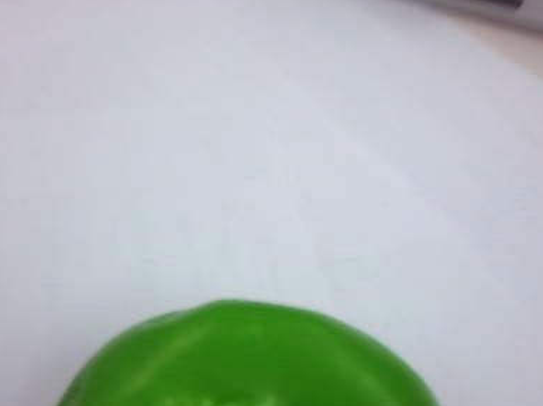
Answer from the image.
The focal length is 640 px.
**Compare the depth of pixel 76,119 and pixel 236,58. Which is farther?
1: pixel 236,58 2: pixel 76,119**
1

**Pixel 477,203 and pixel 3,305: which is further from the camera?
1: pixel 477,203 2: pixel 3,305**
1

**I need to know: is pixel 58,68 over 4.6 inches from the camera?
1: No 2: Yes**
2

